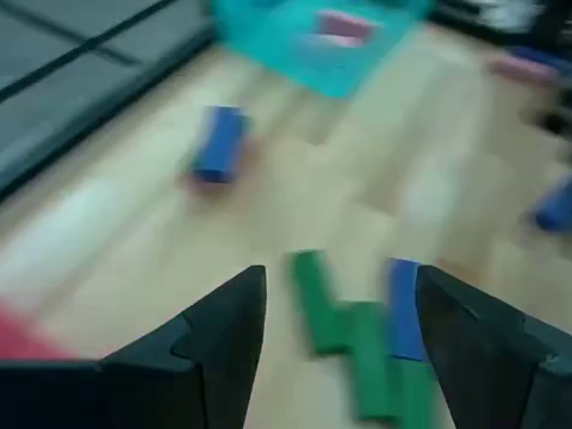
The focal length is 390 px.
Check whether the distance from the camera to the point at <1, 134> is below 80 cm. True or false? false
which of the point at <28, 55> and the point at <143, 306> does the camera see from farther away the point at <28, 55>
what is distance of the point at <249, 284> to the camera 9.2 cm
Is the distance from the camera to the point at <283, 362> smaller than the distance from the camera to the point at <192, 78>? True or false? true
